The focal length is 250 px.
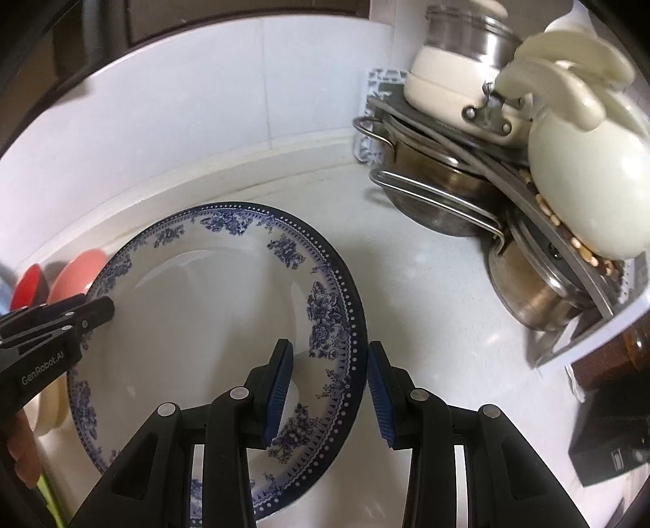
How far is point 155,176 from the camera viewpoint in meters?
0.256

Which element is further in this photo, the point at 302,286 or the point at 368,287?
the point at 368,287

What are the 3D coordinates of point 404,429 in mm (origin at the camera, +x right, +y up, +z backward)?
(23, -46, -64)

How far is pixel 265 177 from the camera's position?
32.9cm

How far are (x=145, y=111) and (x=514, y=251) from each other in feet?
1.429

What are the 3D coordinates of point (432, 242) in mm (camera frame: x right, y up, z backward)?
(126, 45, -283)

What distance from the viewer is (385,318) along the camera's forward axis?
0.225 m

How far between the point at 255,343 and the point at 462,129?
256 millimetres

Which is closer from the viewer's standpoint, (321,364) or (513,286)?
(321,364)

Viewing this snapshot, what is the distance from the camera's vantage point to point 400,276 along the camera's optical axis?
25.2 centimetres

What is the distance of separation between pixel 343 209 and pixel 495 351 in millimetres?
242

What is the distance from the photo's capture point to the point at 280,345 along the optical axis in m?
0.100

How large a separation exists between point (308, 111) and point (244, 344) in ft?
1.017

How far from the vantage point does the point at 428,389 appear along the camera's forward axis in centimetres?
18.7

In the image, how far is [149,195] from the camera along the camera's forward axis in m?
0.261

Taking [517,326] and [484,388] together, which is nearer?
[484,388]

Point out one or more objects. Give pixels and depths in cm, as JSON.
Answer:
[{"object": "bench", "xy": [427, 305], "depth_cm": 23.4}]

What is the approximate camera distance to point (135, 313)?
0.127m
